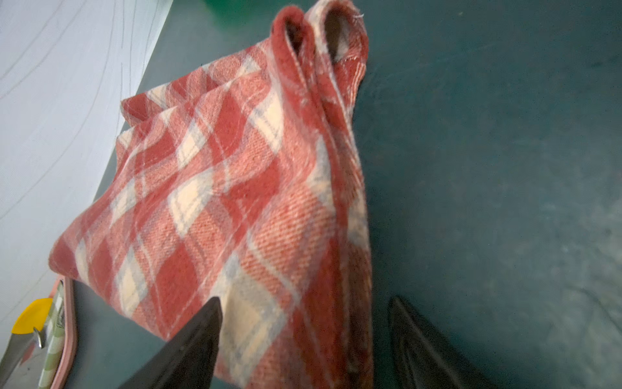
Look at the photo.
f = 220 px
Input: the depth at the surface at (211, 344) (m)? Leave out the unit.
Output: 0.08
Input: Tell me the distance between the camera and the surface at (509, 99). Measure in m. Leave out the unit.
Output: 0.09
Input: The surface at (531, 160): more than 0.13 m from the lens or not?
Output: no
Input: Let me know the depth of the surface at (546, 356). Measure in m. Leave out the unit.
Output: 0.07
Input: What's the camera's distance to the surface at (148, 261) (m)? Leave out the unit.
Output: 0.16
Input: Depth estimate for the surface at (370, 305), please. Measure in m. Leave out the unit.
Output: 0.09
Input: What's the distance to the surface at (239, 339) from the camera position (m)? Leave out the unit.
Output: 0.09
Input: distance from the surface at (211, 344) to the surface at (546, 356) (m)? Leave out the unit.
Output: 0.12
